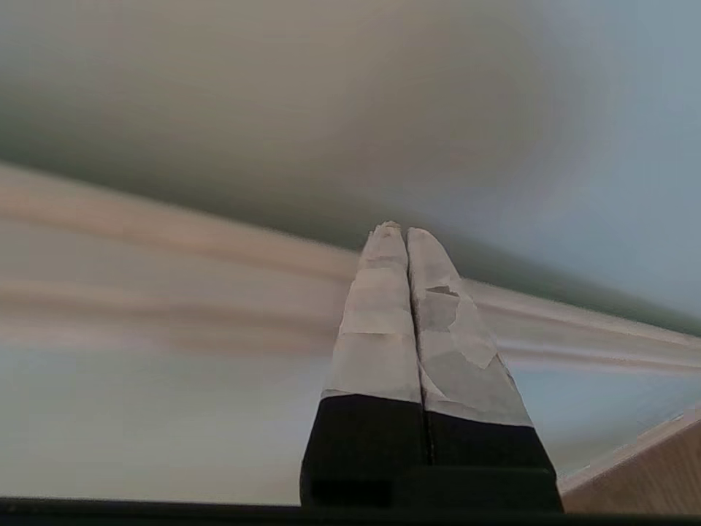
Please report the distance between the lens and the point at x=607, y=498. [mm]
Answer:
677 mm
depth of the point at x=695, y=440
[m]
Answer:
0.615 m
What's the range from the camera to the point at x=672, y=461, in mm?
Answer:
627 mm
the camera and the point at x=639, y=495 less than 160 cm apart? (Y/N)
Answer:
Y
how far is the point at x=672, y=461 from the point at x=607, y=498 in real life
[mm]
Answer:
111 mm
